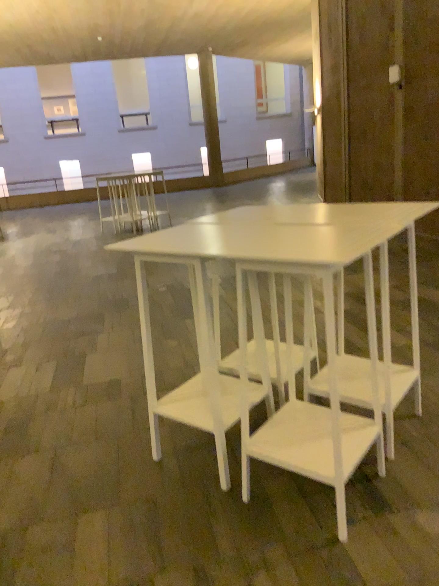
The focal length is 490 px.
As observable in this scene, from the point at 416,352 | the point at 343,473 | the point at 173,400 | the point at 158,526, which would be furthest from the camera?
the point at 416,352

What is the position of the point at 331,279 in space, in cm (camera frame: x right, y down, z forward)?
(40, -3, 172)

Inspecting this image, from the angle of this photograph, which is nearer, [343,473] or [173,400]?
[343,473]

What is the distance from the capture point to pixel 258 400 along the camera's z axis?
8.73 feet

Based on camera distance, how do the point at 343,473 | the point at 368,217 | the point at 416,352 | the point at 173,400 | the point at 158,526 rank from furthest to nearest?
the point at 416,352 > the point at 173,400 > the point at 368,217 > the point at 158,526 > the point at 343,473

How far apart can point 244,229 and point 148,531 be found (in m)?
1.42

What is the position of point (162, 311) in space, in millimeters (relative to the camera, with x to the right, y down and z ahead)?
(-562, 247, 4859)

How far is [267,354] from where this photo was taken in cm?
265

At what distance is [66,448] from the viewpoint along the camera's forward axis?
109 inches

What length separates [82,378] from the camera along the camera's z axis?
3648mm

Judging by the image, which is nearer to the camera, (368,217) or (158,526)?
(158,526)

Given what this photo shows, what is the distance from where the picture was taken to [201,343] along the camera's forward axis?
2.58 meters

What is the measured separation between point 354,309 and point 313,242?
8.76 feet

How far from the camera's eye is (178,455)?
2.61 m

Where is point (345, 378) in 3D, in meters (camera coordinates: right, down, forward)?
(0.69, 0.50, 2.66)

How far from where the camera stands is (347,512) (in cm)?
209

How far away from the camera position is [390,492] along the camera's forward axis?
2189 millimetres

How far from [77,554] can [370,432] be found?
1355mm

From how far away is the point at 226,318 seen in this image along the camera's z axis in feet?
14.5

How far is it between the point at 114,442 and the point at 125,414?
30 centimetres

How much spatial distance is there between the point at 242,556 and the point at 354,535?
1.51ft

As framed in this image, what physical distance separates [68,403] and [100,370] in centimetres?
47
